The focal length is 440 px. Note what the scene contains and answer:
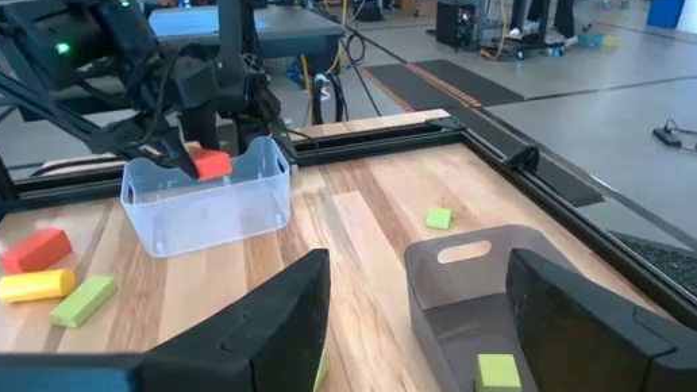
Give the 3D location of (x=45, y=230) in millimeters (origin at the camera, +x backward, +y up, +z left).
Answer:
(-551, -42, 365)

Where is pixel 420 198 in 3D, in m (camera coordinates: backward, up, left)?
(-0.633, -0.003, -0.107)

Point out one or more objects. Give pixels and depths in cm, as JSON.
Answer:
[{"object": "dark grey bin", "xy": [454, 303], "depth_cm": 44.6}, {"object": "light green cube", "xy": [497, 380], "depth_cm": 33.0}]

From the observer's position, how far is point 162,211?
50.9cm

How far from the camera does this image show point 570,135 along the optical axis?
9.120 feet

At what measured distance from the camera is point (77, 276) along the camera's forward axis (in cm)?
52.1

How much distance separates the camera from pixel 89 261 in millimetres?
542

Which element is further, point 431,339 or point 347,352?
point 347,352

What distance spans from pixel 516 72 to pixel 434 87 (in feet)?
3.012

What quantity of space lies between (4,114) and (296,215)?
140.52 inches

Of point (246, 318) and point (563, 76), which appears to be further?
point (563, 76)

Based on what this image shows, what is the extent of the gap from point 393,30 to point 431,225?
551.8 centimetres

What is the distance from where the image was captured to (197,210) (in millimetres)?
522

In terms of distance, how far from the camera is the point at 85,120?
24.14 inches

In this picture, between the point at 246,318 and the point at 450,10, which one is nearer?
the point at 246,318

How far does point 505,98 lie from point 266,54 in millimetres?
2819

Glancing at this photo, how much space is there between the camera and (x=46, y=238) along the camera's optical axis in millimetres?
536

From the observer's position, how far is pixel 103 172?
70.2 centimetres
